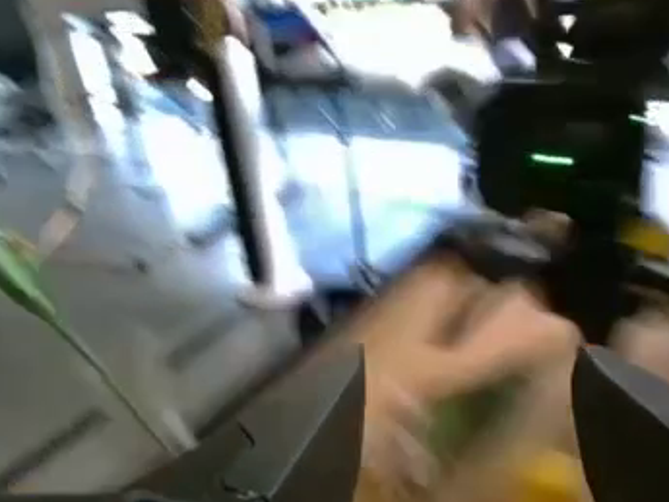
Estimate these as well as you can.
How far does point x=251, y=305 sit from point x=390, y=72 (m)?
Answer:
Approximately 1.10 meters.
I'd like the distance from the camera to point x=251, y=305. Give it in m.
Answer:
Estimated at 2.65 meters.
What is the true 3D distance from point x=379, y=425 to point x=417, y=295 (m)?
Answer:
approx 0.63 meters
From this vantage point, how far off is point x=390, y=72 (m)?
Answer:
Close to 2.21 meters.
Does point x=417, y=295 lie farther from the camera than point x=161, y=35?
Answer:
no
